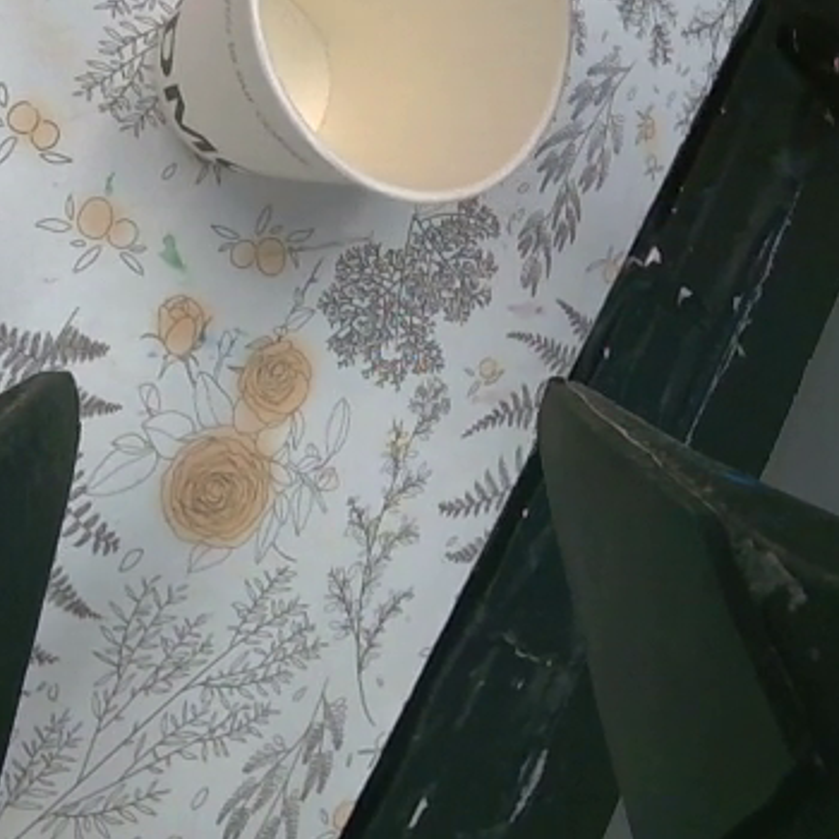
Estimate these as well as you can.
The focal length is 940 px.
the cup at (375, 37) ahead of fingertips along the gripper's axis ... 16.1 cm
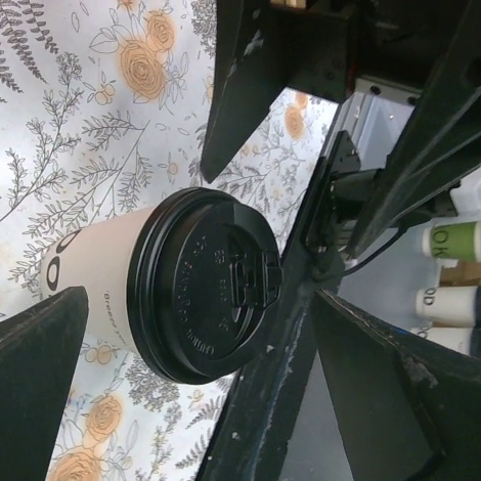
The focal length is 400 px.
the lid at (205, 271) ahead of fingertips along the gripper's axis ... 1.9 cm
